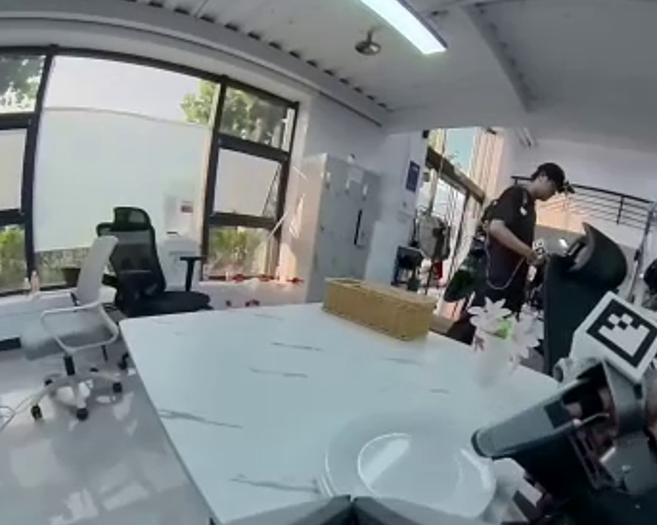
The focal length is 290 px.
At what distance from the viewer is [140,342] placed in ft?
1.481

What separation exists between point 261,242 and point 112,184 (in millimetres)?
1786

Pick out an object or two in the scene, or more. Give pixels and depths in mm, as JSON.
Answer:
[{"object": "plate", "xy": [408, 462], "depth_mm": 228}]

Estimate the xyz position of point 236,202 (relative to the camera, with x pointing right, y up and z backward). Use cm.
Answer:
(-106.1, 72.9, -343.9)

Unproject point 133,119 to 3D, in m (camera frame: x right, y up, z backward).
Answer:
(-1.860, 1.490, -2.588)

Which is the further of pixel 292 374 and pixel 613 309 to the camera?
pixel 292 374

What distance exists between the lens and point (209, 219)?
126.84 inches

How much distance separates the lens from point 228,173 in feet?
10.920

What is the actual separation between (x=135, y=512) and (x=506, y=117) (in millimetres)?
4404

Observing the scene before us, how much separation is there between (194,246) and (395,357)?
2426mm

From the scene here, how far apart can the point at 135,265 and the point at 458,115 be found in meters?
3.764

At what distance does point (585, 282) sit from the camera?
701 mm

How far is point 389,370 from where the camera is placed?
1.531ft

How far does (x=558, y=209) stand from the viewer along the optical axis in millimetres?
5873

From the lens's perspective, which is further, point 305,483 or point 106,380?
point 106,380

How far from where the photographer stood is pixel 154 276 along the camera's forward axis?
7.212 feet

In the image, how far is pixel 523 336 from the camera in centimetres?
41.5

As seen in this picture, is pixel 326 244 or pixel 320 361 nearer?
pixel 320 361
